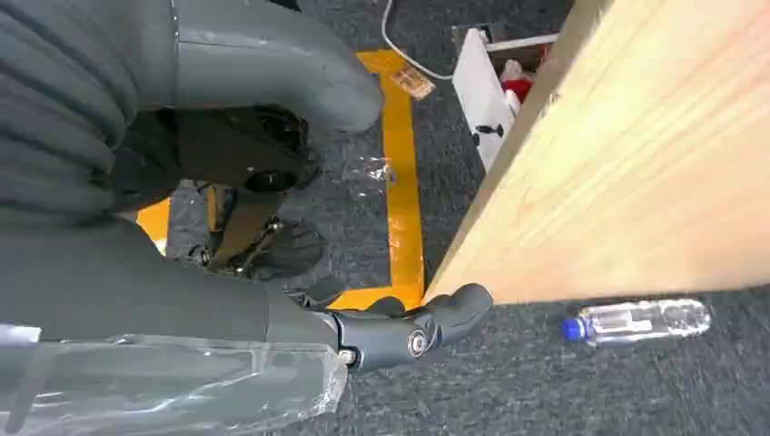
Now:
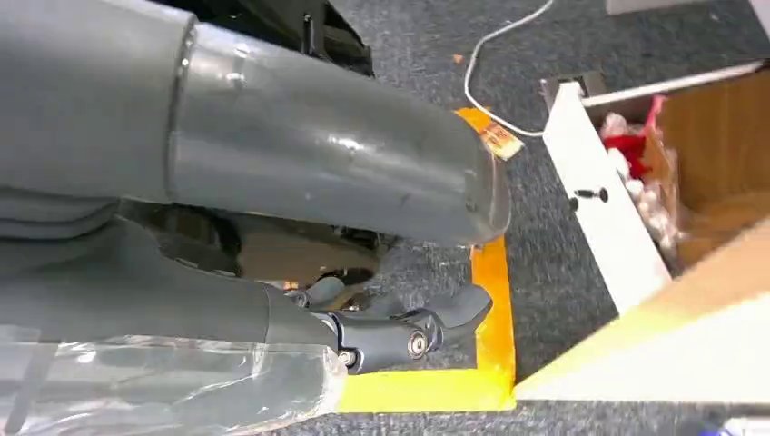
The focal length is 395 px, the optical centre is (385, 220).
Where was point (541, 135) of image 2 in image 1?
[450, 79]
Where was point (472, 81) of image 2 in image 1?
[389, 23]
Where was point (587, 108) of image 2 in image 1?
[490, 53]
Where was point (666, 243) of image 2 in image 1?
hidden
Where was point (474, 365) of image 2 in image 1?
[388, 283]
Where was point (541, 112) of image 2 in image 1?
[451, 57]
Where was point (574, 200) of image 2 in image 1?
[476, 135]
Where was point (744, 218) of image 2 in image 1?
hidden
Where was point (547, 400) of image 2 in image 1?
hidden
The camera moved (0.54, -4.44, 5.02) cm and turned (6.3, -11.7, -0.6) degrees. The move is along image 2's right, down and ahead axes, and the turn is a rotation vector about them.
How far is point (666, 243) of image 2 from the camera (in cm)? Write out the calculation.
In image 1: hidden, so can't triangulate
Depth: about 55.6 cm
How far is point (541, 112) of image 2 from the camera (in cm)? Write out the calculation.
In image 1: (451, 57)
Lens distortion: small
Corrected for the turn = (451, 57) rotated by (-6.3, 11.7, 0.6) degrees = (535, 99)
Shift in y = 99 - 112 = -13 px
Pixels from centre = 99 - 220 = -121 px
Depth = (focal length * move down - pixels from centre * move ahead) / shift = (395 * (-4.44) - (-121) * 5.02) / (-13) = (-1753.8 - (-607.42)) / (-13) = -1146.38 / (-13) = 88.2 cm
